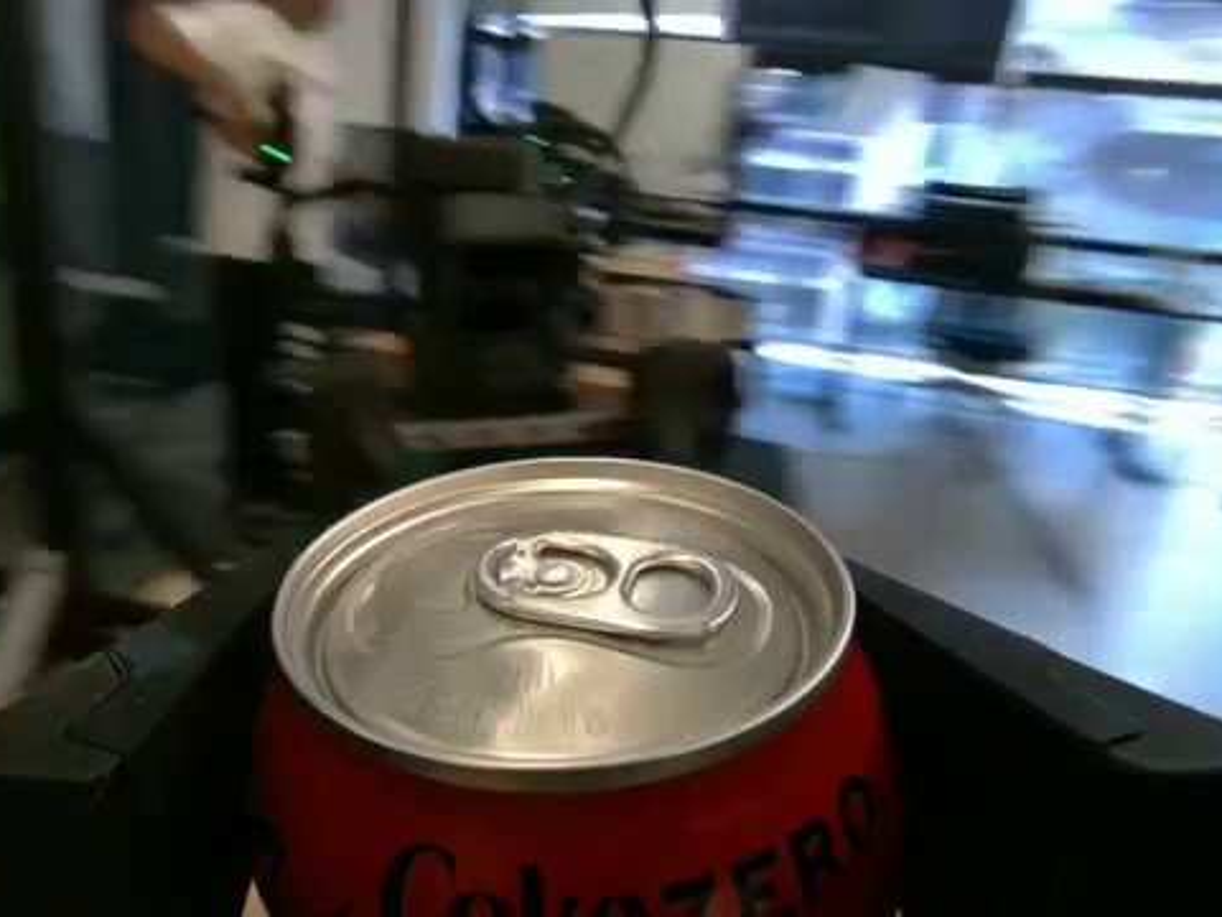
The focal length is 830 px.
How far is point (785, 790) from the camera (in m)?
0.07
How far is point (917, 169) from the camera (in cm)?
363.5
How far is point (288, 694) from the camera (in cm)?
7.5
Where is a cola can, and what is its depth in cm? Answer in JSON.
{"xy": [574, 729], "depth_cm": 6.8}
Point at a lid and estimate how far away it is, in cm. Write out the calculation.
Pixel: (561, 625)
Edges: (273, 625), (851, 625)
Size in pixels = 851 - 273 = 578 px
Physical size ~ 5.4 cm
Distance from the camera = focal length * physical size / size in pixels = 830 * 5.4 / 578 = 7.8 cm
